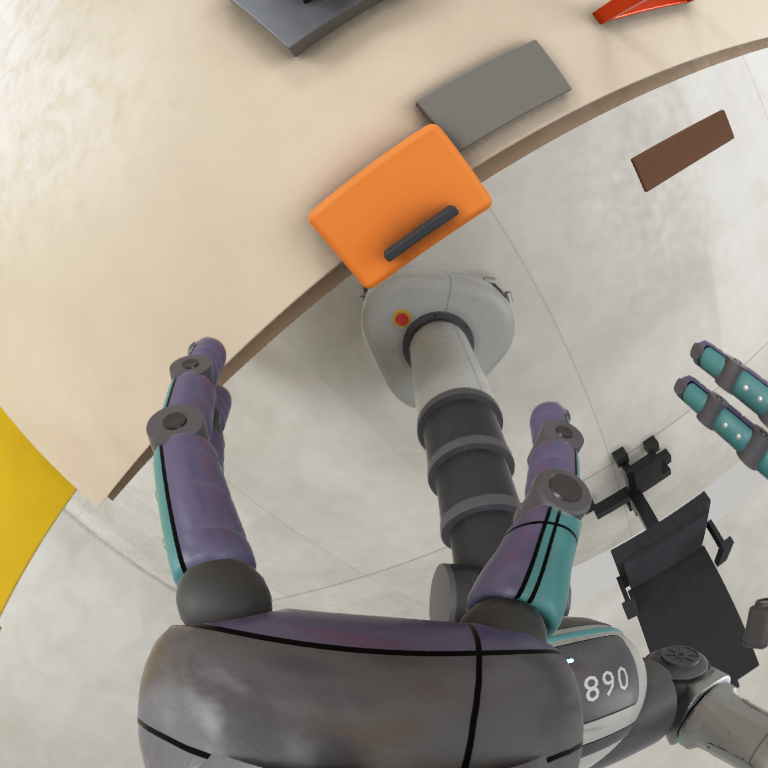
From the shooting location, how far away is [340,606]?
2.306 m

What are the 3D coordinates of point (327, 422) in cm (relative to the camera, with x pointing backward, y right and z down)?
(-135.0, -22.2, 15.1)

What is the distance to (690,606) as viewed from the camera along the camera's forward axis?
0.952 meters

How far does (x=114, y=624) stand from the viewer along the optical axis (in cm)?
176.5

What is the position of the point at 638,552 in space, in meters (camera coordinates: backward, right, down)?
(-1.072, 1.076, 0.712)

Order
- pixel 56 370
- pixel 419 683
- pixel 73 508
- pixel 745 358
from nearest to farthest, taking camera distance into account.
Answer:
pixel 419 683
pixel 56 370
pixel 745 358
pixel 73 508

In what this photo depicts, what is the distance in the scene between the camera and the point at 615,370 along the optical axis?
1.199 metres

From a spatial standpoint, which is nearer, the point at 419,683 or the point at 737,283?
the point at 419,683

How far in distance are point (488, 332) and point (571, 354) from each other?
531 mm

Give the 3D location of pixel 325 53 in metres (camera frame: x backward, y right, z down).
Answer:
(-0.209, -0.053, -0.297)

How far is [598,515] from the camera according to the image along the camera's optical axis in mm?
1493

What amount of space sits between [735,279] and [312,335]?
6.098ft

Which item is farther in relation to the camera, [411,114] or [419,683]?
[411,114]

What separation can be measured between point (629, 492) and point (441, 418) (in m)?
1.581

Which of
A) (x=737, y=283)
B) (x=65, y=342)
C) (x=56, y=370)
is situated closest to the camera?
(x=65, y=342)

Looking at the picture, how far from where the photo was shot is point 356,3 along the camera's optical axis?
16.5 cm

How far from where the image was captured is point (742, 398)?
7.2 centimetres

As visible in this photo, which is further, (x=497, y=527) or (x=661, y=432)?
(x=661, y=432)

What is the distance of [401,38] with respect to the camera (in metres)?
0.201

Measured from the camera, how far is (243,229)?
0.299m

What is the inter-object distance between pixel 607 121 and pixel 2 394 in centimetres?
179.2

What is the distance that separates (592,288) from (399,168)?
107.8 centimetres

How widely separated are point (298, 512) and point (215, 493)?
1.787 meters
